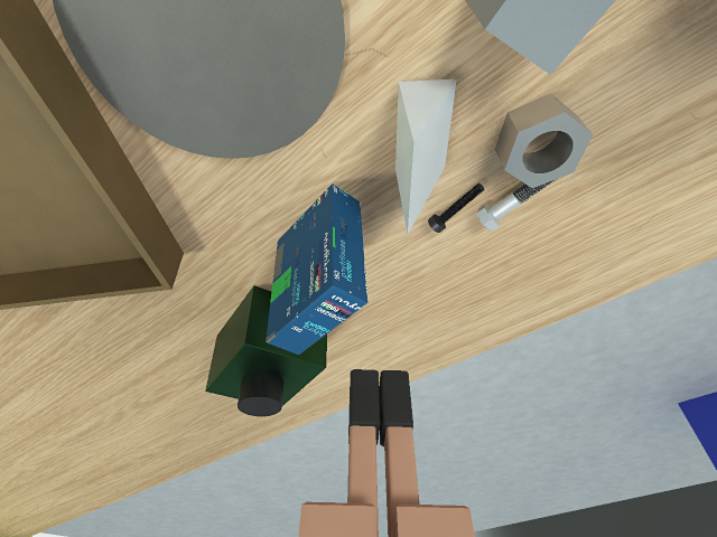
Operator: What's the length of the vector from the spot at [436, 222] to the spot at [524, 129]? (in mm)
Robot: 64 mm
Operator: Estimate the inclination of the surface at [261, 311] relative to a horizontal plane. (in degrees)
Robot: 90 degrees
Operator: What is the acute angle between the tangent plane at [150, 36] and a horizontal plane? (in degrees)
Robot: 0 degrees
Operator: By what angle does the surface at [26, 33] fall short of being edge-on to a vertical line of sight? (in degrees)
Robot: 0 degrees
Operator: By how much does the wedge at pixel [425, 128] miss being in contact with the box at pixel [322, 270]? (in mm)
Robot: 25 mm
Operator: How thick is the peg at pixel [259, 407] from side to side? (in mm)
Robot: 26 mm
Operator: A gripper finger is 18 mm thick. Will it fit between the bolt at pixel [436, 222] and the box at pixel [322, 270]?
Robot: yes
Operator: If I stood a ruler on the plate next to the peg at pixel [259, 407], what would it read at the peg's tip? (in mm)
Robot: 16 mm
